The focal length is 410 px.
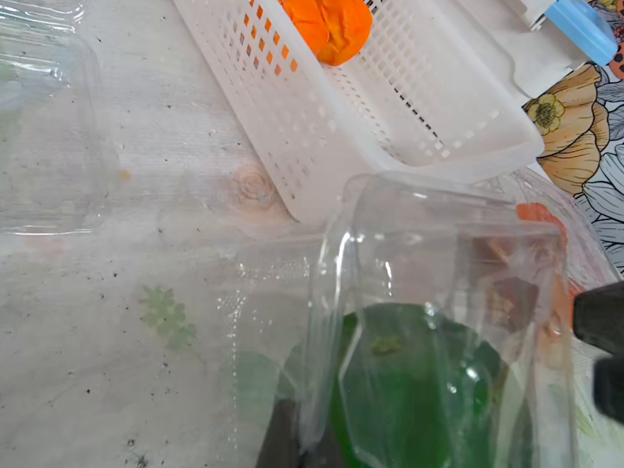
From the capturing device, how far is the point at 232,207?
25.6cm

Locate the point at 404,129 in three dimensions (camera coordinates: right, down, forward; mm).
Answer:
(99, -107, 437)

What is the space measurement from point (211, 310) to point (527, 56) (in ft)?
1.279

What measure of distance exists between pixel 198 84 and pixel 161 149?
7.2 centimetres

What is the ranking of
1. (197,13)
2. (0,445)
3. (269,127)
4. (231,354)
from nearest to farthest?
1. (0,445)
2. (231,354)
3. (269,127)
4. (197,13)

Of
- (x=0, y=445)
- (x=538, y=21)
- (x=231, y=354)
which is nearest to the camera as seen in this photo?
(x=0, y=445)

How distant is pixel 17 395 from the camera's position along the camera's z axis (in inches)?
6.23

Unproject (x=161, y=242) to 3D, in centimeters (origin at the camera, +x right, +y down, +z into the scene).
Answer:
(-8.1, 0.3, 21.9)

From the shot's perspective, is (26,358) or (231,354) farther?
(231,354)

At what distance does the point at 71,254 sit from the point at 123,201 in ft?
0.123

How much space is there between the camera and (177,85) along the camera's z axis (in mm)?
280

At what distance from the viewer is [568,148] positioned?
69.0cm

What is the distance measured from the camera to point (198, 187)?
0.249 metres

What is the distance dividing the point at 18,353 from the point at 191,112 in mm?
169

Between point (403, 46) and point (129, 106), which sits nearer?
point (129, 106)

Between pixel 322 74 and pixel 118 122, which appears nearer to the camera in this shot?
pixel 322 74

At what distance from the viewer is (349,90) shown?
0.438 m

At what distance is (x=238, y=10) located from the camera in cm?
25.1

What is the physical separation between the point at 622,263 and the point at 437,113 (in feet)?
1.476

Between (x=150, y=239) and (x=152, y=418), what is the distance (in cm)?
8.1

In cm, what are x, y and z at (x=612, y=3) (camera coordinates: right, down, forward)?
(47.0, -33.9, 62.1)

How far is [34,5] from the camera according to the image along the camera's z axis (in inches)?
9.67

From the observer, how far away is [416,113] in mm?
434
